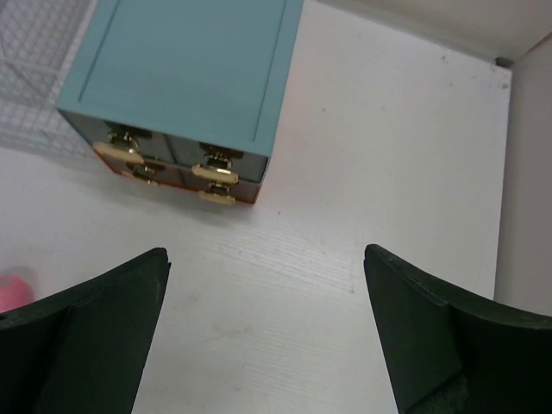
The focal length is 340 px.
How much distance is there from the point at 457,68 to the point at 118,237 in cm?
51.9

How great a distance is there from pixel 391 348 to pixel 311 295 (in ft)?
0.901

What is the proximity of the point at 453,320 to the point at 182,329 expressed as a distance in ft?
1.084

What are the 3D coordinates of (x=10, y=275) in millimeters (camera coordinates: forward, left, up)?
(344, 273, -68)

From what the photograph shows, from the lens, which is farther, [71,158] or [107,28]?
[71,158]

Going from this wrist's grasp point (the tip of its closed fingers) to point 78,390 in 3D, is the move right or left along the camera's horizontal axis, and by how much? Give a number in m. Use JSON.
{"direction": "left", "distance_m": 0.044}

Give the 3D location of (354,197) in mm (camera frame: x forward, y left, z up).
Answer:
(423, -96, 14)

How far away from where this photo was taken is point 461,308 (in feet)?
0.256

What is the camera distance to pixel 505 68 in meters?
0.540

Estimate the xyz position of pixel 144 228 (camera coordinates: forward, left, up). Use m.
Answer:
(0.376, 0.147, -0.022)

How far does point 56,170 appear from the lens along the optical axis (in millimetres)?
378

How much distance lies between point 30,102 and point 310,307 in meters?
0.400

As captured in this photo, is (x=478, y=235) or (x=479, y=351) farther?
(x=478, y=235)

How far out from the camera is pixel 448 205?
0.440m

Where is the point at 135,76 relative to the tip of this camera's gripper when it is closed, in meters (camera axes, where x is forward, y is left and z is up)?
(0.112, 0.104, 0.122)

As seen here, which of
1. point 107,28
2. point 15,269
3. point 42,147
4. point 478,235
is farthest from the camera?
point 478,235

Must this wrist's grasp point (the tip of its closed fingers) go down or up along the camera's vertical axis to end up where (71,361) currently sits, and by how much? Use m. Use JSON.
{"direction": "down", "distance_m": 0.017}

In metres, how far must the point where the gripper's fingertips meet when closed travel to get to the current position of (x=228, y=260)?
0.240

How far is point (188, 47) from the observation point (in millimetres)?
275

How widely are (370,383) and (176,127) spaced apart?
329mm

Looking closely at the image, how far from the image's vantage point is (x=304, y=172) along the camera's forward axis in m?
0.421

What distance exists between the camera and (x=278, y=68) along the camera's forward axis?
28.1cm

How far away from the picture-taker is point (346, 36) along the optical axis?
1.583 ft

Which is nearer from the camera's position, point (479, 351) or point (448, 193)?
point (479, 351)

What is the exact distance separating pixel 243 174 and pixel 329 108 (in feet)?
0.665

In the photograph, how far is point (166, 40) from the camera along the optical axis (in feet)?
0.894

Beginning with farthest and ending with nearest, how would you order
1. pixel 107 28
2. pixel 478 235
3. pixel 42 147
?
1. pixel 478 235
2. pixel 42 147
3. pixel 107 28
